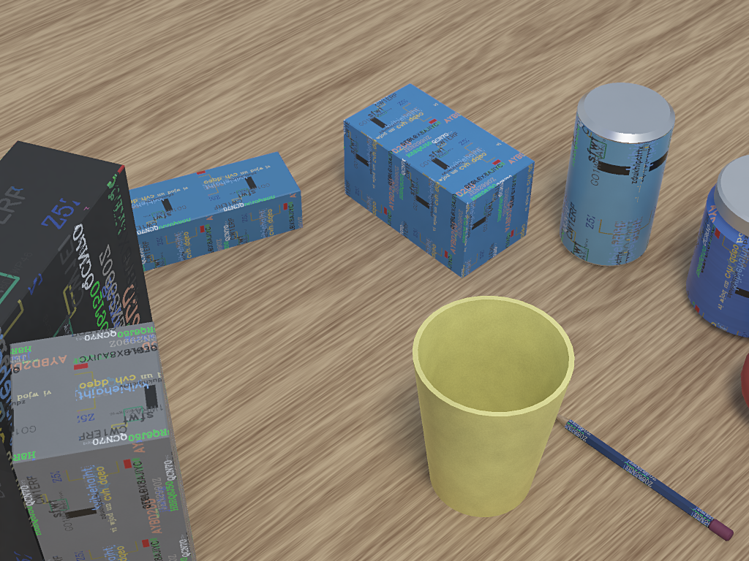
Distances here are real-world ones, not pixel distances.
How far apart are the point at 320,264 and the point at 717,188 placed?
0.284m

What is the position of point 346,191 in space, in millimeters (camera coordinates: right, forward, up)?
(-22, 958, 69)

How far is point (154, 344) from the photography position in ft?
1.890

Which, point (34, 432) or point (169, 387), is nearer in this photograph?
point (34, 432)

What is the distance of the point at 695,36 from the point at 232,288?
50.6 cm

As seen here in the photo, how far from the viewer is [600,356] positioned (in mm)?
844

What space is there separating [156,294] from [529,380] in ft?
0.948

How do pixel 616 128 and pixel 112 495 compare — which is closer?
pixel 112 495

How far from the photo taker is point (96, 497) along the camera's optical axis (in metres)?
0.556

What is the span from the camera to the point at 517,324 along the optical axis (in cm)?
72.9

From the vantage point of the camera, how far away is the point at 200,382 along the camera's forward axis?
0.826m

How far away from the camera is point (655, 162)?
0.840 m

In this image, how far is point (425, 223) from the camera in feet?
2.941

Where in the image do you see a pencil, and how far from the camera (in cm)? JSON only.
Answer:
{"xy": [647, 478], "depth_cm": 76.3}

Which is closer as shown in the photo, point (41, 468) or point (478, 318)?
point (41, 468)

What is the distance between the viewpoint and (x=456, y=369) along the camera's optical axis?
752 mm

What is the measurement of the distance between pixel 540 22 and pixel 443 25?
8.9 cm

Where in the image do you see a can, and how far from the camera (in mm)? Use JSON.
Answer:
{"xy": [615, 173], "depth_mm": 840}

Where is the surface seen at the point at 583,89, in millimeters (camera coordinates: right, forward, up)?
(178, 1060, 163)
